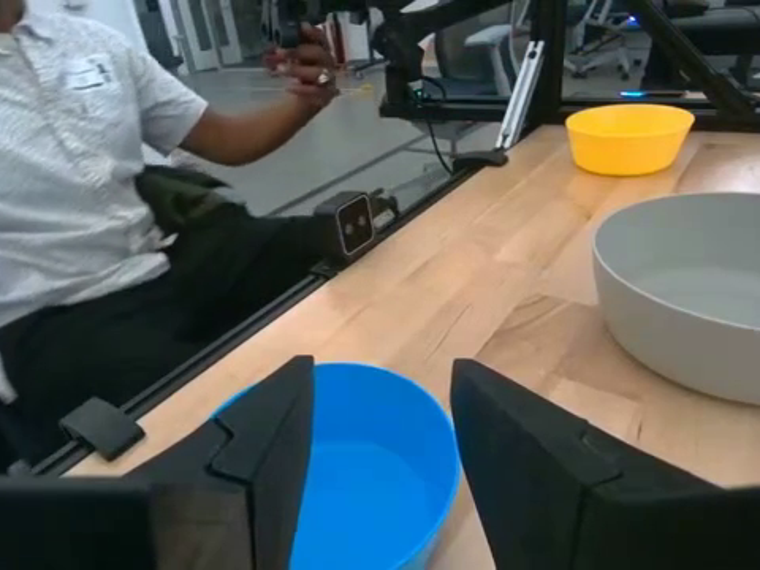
The vertical direction in the picture that takes the grey plastic bowl at (x=725, y=266) to the light blue bowl at (x=385, y=464) is down.
From the camera's view, relative to the light blue bowl at (x=385, y=464), the grey plastic bowl at (x=725, y=266) is on the right.
